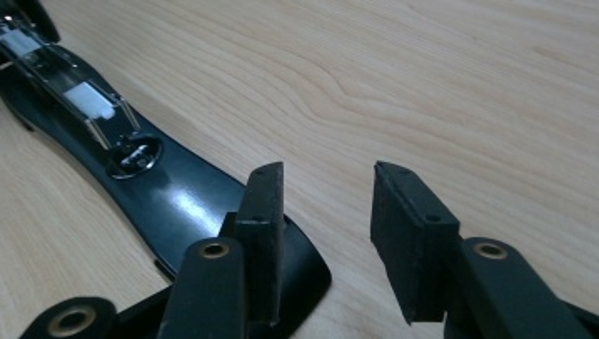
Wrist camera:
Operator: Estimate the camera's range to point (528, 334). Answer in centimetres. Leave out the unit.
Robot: 4.9
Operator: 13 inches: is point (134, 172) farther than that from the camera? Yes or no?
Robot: No.
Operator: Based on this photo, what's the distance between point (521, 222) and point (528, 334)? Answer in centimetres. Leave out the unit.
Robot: 12.8
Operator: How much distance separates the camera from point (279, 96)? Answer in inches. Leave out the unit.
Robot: 8.6
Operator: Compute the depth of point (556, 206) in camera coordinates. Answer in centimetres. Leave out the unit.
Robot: 16.2
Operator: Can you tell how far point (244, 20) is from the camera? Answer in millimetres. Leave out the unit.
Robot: 275
